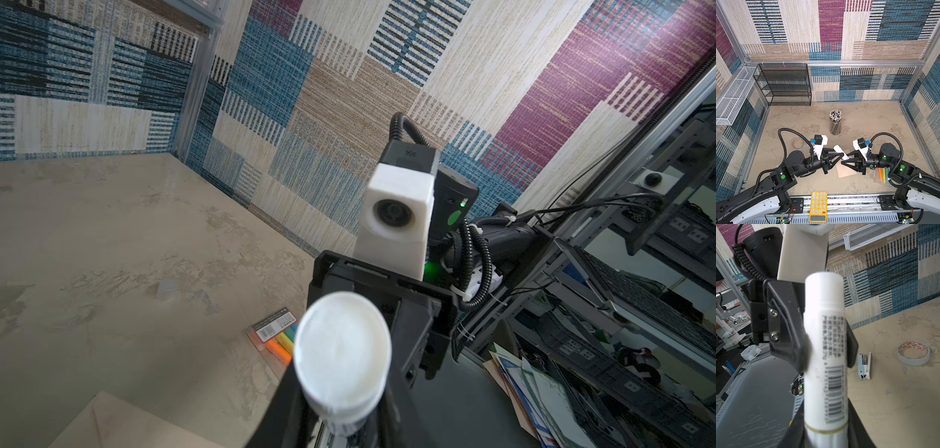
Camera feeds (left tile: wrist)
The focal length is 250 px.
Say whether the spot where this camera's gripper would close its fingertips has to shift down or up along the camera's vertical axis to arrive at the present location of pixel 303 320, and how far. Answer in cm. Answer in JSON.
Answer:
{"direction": "up", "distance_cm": 2.5}

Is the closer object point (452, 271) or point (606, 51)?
point (452, 271)

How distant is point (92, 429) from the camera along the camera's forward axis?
0.870 feet

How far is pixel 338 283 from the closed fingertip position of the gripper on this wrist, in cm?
6.8

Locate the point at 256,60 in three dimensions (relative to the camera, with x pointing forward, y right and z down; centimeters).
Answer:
(68.9, -23.8, -40.1)

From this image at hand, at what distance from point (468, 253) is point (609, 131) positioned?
1.770ft

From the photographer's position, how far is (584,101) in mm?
526

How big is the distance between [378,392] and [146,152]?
36.14 inches

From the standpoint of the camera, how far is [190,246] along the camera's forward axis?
0.53 m

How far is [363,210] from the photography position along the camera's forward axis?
0.14 metres

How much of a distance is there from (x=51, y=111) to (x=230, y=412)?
649 millimetres

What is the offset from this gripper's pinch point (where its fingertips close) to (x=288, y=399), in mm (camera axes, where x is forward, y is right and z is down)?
(-25, -14, -4)

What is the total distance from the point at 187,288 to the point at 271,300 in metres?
0.15

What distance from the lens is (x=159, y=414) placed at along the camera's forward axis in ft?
0.99

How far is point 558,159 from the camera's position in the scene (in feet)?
1.85

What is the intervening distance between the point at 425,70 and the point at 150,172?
727 mm

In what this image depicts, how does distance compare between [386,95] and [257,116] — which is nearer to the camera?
[386,95]

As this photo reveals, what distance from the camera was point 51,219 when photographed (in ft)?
1.38

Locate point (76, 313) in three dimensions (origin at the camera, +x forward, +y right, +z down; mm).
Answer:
(335, -357, 123)

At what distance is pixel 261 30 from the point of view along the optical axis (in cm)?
66.5

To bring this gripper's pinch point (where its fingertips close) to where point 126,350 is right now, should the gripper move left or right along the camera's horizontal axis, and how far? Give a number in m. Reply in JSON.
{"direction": "left", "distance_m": 0.288}

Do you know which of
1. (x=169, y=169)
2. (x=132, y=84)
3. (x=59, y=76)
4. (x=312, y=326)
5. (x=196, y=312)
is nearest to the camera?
(x=312, y=326)

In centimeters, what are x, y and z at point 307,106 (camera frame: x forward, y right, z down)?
(68.3, -9.7, -28.0)

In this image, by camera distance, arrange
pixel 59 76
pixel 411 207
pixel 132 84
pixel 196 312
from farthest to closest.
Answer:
1. pixel 132 84
2. pixel 59 76
3. pixel 196 312
4. pixel 411 207

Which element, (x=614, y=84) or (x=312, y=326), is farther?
(x=614, y=84)

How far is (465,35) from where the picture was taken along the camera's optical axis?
0.55 m

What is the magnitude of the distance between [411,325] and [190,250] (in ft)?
1.71
